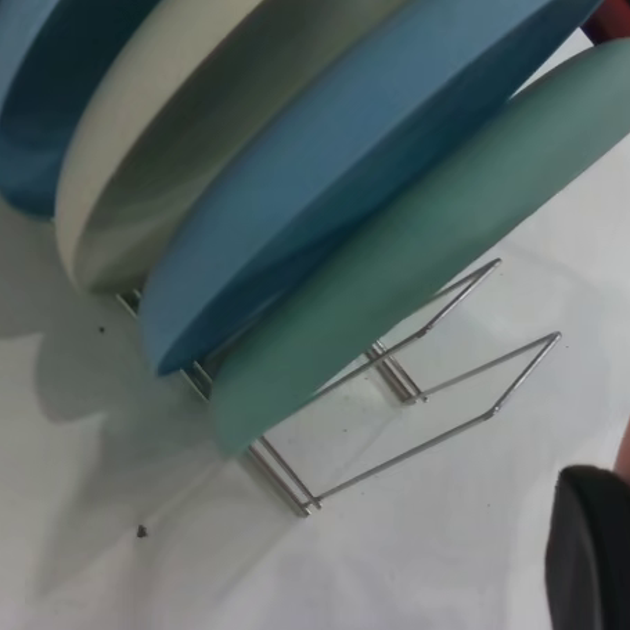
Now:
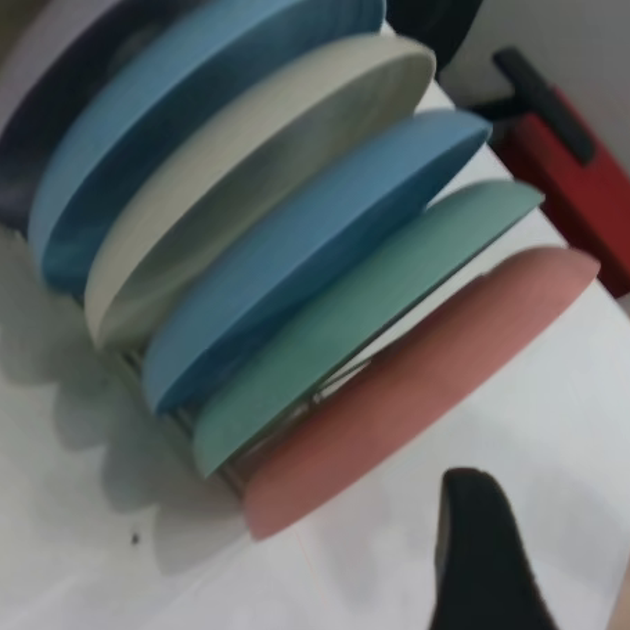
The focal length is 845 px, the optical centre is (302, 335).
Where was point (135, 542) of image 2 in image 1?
[140, 535]
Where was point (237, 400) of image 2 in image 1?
[263, 368]
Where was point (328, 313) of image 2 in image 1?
[391, 247]
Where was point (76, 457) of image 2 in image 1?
[64, 431]
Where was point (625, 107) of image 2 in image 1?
out of view
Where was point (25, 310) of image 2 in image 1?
out of view
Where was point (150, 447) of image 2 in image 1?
[161, 414]
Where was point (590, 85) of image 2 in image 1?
out of view
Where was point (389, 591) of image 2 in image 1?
[464, 582]
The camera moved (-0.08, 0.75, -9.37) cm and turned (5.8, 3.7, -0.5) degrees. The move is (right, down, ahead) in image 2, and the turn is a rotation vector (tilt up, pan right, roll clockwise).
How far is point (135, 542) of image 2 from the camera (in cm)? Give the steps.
Match in image 1: (140, 535)
Lens distortion: small
Corrected for the turn = (140, 535) rotated by (-5.8, -3.7, 0.5) degrees = (75, 630)
Shift in y = 630 - 542 = 88 px
Pixels from centre = 630 - 335 = 295 px
Depth = (focal length * move down - pixels from centre * move ahead) / shift = (845 * 0.75 - 295 * (-9.37)) / 88 = (633.75 - (-2764.15)) / 88 = 3397.9 / 88 = 38.6 cm
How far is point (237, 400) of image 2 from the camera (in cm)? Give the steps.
Match in image 1: (263, 368)
Lens distortion: small
Corrected for the turn = (263, 368) rotated by (-5.8, -3.7, 0.5) degrees = (207, 454)
Shift in y = 454 - 400 = 54 px
Pixels from centre = 454 - 335 = 119 px
Depth = (focal length * move down - pixels from centre * move ahead) / shift = (845 * 0.75 - 119 * (-9.37)) / 54 = (633.75 - (-1115.03)) / 54 = 1748.78 / 54 = 32.4 cm
